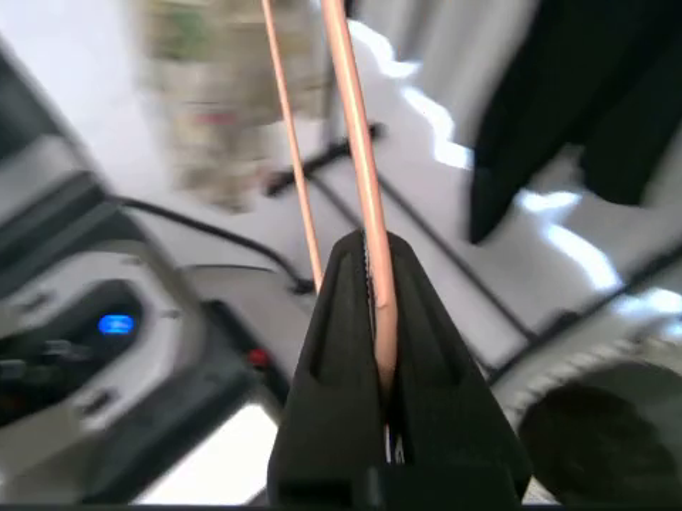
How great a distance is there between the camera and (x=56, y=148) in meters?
0.40

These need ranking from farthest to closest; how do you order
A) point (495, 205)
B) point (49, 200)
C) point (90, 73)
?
point (90, 73), point (495, 205), point (49, 200)

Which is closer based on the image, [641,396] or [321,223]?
[641,396]

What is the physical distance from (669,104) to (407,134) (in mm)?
993

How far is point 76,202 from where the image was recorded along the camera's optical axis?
38.8cm

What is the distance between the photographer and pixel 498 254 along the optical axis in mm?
1211

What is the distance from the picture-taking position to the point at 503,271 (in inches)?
46.95

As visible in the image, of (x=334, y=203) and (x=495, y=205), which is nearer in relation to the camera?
(x=495, y=205)

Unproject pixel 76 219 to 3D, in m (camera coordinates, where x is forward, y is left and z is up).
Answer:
(0.392, 0.233, 0.032)

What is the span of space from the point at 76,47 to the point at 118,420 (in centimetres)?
139.8

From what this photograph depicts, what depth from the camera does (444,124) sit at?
137.4 cm

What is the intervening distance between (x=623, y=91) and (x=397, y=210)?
0.83m

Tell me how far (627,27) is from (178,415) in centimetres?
49.4

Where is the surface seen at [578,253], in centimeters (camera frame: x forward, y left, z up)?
(123.2, -63.8, 0.6)

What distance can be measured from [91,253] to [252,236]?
774 millimetres

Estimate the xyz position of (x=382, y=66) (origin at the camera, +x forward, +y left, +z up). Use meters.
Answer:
(1.453, -0.133, 0.604)

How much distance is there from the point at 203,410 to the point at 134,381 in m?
0.06

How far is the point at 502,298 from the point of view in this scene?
115.9 cm

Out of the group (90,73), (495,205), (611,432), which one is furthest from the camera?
(90,73)

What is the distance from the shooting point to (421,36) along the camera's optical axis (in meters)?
1.39

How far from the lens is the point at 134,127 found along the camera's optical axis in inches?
48.70

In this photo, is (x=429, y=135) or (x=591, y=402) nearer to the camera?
(x=591, y=402)

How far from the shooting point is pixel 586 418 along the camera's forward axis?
980 millimetres
